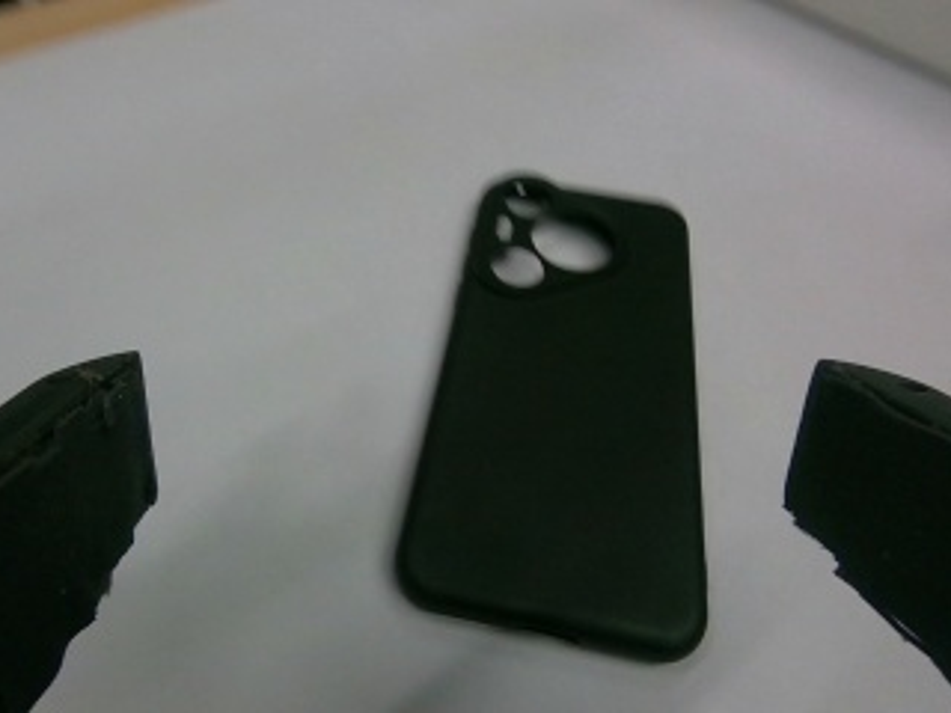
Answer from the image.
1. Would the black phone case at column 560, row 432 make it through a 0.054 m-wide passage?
no
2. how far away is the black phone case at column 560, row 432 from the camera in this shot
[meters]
0.184
